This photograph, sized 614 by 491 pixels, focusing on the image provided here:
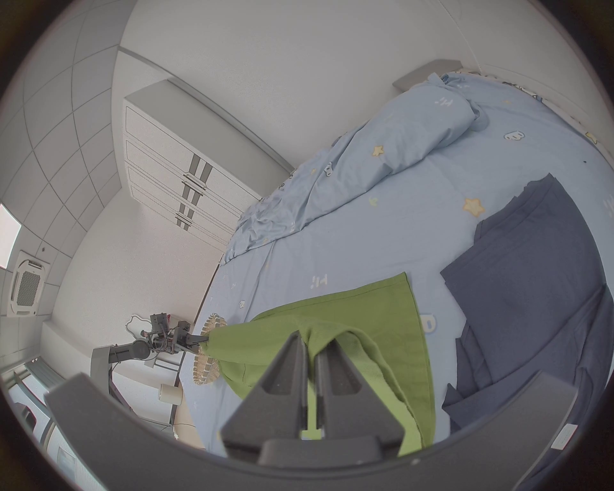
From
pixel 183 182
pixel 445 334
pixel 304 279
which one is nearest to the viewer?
pixel 445 334

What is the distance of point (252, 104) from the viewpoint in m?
1.074

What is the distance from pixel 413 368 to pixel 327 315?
175mm

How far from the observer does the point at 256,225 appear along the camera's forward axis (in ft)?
2.692

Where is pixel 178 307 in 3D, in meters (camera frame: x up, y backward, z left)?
(-1.129, -2.503, 2.361)

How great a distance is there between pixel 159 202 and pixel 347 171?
231.5 cm

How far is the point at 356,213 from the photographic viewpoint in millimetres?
407

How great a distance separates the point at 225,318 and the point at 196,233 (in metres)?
1.925

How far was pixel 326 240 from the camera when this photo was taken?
437mm

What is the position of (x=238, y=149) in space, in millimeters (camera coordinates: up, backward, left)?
(832, -1245, 581)

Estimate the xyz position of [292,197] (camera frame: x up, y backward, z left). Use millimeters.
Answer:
(196, -652, 57)

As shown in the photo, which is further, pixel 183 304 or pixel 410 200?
pixel 183 304

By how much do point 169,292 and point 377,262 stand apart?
3369 mm

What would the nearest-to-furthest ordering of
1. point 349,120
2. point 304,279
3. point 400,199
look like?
point 400,199 → point 304,279 → point 349,120

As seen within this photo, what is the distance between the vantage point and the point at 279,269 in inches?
21.32

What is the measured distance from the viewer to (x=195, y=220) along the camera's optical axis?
1805 millimetres

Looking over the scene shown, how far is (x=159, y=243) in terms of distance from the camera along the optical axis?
2.095 m

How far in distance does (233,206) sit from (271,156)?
61.3 cm

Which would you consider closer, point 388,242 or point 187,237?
point 388,242

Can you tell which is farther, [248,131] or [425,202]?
[248,131]

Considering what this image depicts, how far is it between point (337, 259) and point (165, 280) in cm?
317.9

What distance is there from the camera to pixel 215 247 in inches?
92.71

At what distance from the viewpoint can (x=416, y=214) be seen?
27.5 cm
